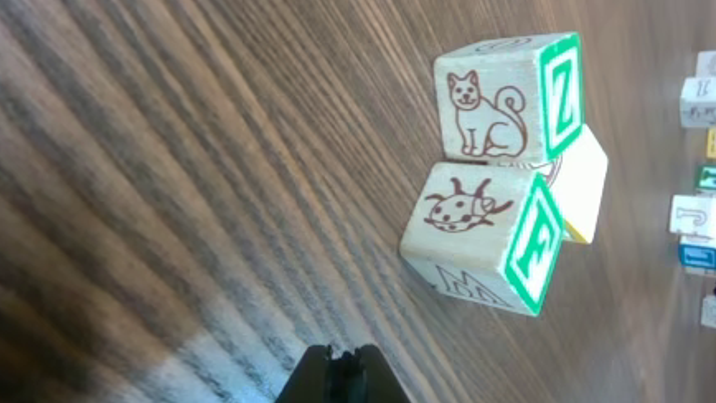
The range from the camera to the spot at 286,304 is 12 centimetres.
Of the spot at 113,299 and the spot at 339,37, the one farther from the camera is the spot at 339,37.
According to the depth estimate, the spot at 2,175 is 7 centimetres from the camera.
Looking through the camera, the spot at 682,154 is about 44 centimetres away.
